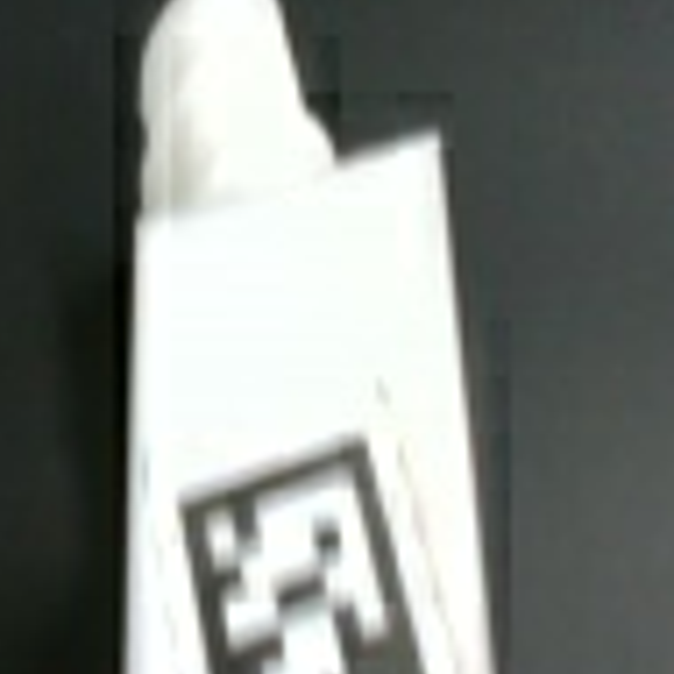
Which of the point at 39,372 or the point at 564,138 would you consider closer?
the point at 39,372

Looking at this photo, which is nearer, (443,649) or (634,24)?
(443,649)

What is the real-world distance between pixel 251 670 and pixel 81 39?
92 millimetres

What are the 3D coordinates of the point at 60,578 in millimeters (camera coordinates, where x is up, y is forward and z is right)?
(-18, 142, -36)

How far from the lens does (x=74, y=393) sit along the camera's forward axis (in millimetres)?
152

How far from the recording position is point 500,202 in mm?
178

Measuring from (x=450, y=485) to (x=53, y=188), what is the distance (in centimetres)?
7.7

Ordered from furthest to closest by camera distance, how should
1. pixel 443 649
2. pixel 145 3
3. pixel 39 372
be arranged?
pixel 145 3 > pixel 39 372 > pixel 443 649

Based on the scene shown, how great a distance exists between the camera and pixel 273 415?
0.113 meters

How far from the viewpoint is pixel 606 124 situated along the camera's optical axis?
188mm

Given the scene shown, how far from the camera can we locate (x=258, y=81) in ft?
0.463

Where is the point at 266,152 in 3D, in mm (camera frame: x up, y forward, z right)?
(12, 135, -8)

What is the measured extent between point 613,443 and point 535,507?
14 millimetres

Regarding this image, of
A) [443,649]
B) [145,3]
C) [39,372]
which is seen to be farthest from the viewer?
[145,3]

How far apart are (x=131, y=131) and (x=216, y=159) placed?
0.040 m

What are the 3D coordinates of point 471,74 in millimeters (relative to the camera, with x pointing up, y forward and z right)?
(24, 187, 21)

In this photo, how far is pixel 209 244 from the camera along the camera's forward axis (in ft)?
0.394

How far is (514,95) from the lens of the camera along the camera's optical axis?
0.187 m

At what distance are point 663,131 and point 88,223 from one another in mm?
92

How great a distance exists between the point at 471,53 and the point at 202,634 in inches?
4.00

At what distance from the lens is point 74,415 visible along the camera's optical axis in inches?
5.93

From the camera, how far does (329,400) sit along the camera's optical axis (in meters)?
0.115
